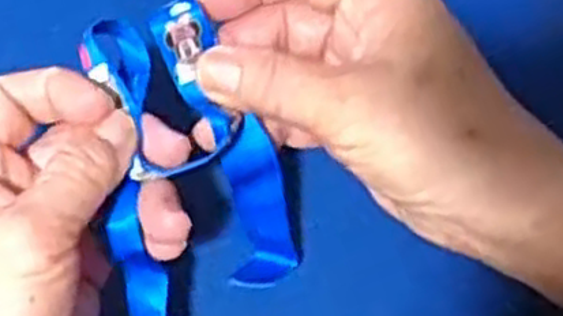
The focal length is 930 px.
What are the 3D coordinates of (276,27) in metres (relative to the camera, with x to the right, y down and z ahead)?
(-0.002, -0.051, 0.363)

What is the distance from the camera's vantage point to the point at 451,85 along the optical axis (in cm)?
31.6

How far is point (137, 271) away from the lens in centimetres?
35.4

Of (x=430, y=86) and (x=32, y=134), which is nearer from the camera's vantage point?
(x=430, y=86)

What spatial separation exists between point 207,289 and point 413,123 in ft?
0.428

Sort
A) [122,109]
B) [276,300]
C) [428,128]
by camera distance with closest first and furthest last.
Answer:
1. [428,128]
2. [122,109]
3. [276,300]

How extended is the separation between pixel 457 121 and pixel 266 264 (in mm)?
118

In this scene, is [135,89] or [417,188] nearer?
[417,188]

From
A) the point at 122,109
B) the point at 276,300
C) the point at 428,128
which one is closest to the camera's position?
the point at 428,128

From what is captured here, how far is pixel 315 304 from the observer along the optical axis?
15.68 inches

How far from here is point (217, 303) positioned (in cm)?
39.1

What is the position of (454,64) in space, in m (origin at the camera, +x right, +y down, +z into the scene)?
(0.059, -0.032, 0.321)

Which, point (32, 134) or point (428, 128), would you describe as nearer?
point (428, 128)

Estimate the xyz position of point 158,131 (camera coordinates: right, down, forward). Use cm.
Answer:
(-4.5, -1.0, 34.2)

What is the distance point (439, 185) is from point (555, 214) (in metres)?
0.039

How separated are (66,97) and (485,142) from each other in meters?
0.149

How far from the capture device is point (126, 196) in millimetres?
341

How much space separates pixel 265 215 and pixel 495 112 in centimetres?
10.3

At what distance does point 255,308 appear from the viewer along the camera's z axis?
0.394 m

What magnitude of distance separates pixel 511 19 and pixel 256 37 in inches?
6.65

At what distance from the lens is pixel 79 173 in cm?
31.7

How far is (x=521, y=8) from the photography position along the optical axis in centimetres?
46.7

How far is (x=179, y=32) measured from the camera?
1.108ft
